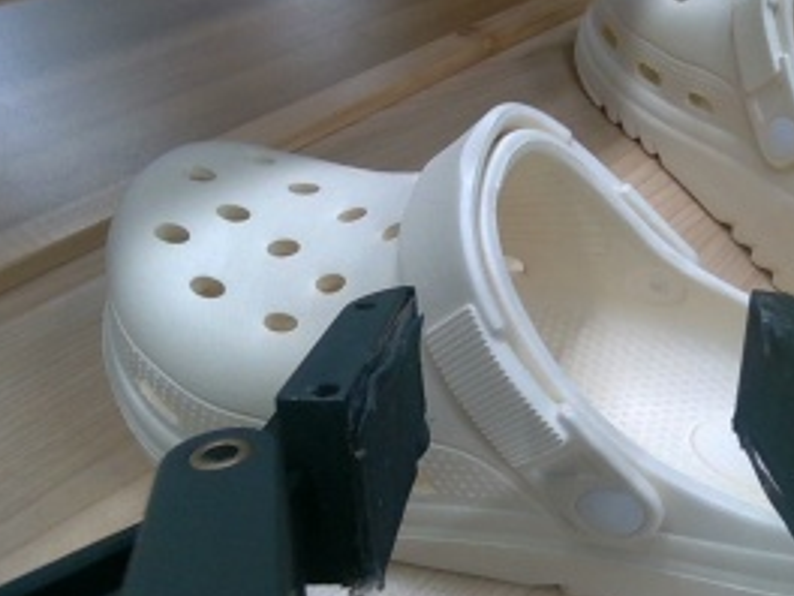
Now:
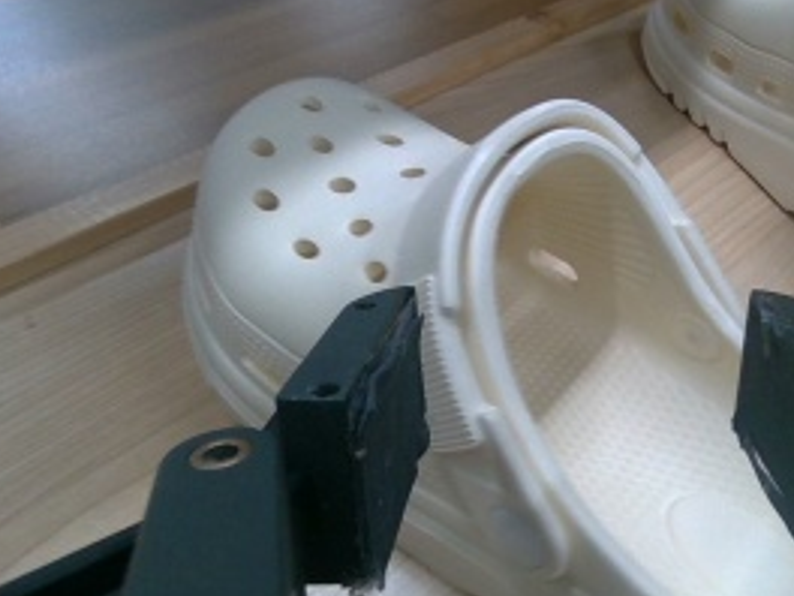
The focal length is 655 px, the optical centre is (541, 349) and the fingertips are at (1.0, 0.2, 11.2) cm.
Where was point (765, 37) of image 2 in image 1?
[688, 50]
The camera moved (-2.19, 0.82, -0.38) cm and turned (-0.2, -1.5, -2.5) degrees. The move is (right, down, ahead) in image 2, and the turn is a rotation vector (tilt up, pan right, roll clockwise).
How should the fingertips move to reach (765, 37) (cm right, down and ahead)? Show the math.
Same point in image 1: (688, 50)
Lens distortion: small
With the camera's turn undone = (688, 50) rotated by (0.2, 1.5, 2.5) degrees = (719, 52)
Shift in x = 719 - 765 = -46 px
Pixels from centre = 719 - 541 = 178 px
Depth = (focal length * move right - pixels from centre * move ahead) / shift = (655 * (-2.19) - 178 * (-0.38)) / (-46) = (-1434.45 - (-67.64)) / (-46) = -1366.81 / (-46) = 29.7 cm
Right of the camera = (x - centre x) * depth / focal length = (765 - 541) * 29.7 / 655 = 10.2 cm
Down from the camera = (y - centre y) * depth / focal length = (37 - 349) * 29.7 / 655 = -14.1 cm
Offset = (right, down, depth) - fingertips = (10.2, -14.1, 29.7) - (1.0, 0.2, 11.2) = (9.2, -14.3, 18.5) cm
Would the fingertips close on that exact spot? no
